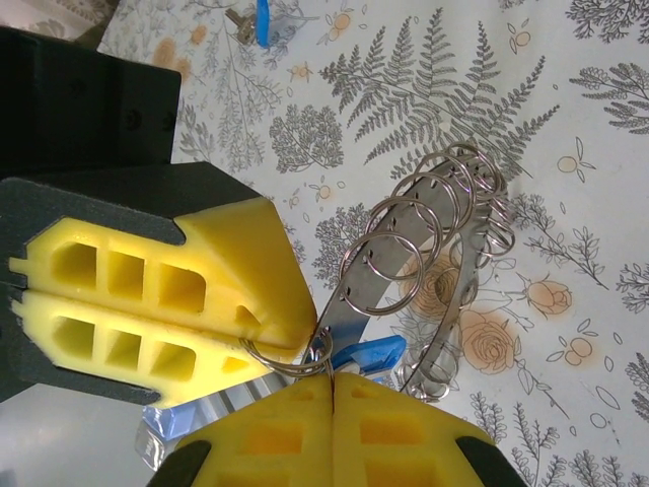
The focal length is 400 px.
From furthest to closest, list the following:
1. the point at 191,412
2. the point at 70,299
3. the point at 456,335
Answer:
the point at 191,412 > the point at 456,335 > the point at 70,299

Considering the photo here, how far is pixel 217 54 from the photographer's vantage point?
13.92 inches

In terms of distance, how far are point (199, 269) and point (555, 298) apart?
0.175 meters

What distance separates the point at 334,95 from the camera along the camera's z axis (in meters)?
0.276

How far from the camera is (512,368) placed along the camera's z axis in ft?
0.648

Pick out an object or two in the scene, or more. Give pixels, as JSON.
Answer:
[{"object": "keyring", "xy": [355, 298]}]

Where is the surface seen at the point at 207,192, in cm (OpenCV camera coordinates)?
(-3.0, -1.3, 9.8)

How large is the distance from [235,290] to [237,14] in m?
0.337

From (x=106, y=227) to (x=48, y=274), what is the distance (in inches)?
0.83

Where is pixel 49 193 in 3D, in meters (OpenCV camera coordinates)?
(-0.058, -0.010, 0.081)

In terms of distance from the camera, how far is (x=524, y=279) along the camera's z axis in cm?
19.8

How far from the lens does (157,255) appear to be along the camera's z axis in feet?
0.272

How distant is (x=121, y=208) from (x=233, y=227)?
23mm

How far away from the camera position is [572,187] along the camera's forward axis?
7.47 inches

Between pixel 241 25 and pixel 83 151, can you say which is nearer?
pixel 83 151

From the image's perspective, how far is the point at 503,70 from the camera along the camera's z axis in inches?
8.38

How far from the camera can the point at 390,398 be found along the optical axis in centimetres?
7.6

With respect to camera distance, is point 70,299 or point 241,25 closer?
point 70,299
